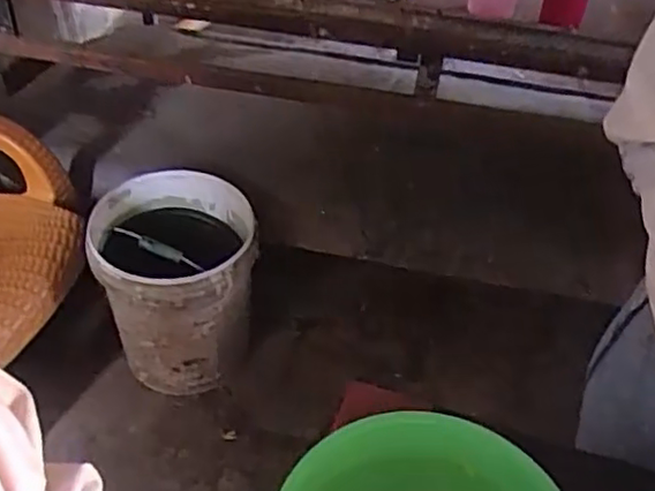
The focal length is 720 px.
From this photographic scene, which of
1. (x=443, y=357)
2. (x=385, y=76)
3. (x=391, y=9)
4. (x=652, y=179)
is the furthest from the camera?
(x=385, y=76)

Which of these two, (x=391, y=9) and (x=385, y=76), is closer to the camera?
(x=391, y=9)

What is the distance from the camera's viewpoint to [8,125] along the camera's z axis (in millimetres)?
1381

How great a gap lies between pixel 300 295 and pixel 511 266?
45.0 centimetres

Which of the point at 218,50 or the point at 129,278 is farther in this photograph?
the point at 218,50

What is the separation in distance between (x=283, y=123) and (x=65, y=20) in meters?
0.998

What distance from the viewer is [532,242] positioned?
54.95 inches

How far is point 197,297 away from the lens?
4.163 feet

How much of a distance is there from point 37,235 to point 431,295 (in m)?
0.863

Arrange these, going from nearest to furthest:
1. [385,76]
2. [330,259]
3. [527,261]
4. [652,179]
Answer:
1. [652,179]
2. [527,261]
3. [330,259]
4. [385,76]

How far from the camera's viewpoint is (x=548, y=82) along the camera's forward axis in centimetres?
196.8

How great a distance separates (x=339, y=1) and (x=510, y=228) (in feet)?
1.936

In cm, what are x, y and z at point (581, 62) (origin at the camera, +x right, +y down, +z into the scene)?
(37.7, -27.1, 106.1)

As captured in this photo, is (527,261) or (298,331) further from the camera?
(298,331)

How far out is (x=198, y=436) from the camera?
1.510 meters

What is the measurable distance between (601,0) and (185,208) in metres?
0.862

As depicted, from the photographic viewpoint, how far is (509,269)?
1398mm

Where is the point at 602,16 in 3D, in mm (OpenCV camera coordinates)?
(479, -399, 1248)

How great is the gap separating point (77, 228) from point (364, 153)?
652 millimetres

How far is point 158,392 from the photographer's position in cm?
150.3

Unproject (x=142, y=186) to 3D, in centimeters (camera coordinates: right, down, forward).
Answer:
(-37.2, -11.9, 144.7)

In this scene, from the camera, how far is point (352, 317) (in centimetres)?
171.3

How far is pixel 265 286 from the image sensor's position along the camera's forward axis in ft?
5.059
